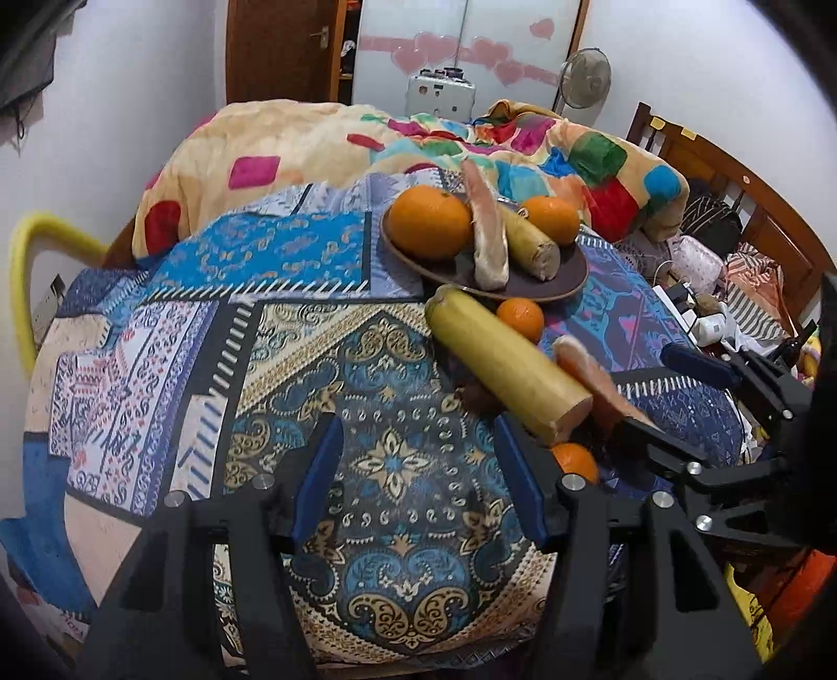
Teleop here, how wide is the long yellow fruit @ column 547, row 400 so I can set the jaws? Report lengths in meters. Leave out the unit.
0.032
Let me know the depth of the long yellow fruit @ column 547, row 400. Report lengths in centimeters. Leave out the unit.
13.8
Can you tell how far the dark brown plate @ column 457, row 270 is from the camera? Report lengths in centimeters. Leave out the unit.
25.3
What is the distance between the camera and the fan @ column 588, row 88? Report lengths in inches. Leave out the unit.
46.9
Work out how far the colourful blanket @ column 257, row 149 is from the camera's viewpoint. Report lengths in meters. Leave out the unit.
0.481
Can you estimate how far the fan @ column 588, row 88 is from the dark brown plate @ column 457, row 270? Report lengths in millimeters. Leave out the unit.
1860
